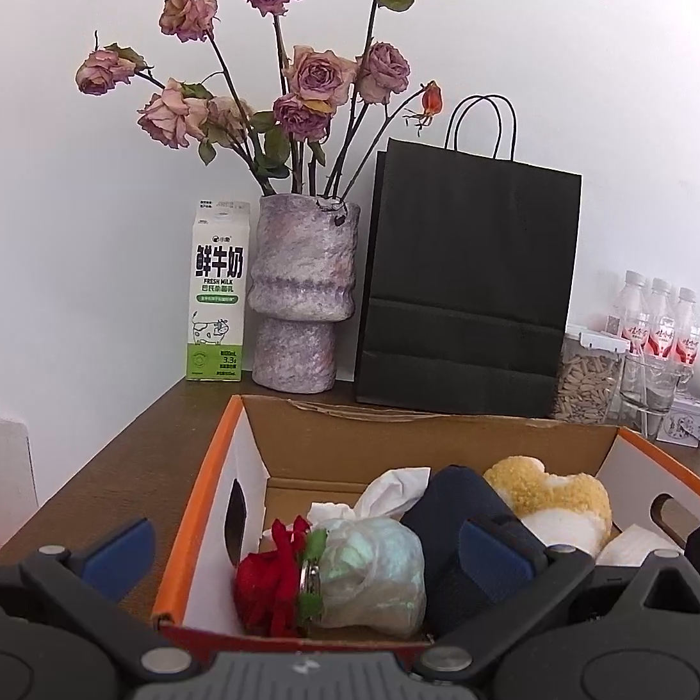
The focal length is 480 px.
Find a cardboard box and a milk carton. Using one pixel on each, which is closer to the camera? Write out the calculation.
Cardboard box: pixel (278, 455), depth ≈ 35.3 cm
Milk carton: pixel (217, 250), depth ≈ 56.3 cm
Comparison: 35.3 < 56.3
Closer: cardboard box
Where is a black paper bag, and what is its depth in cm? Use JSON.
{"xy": [470, 264], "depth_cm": 53.2}
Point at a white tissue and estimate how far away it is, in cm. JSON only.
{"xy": [395, 490], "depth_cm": 27.4}
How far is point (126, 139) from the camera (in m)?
0.61
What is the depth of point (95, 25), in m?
0.55
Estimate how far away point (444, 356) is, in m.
0.56
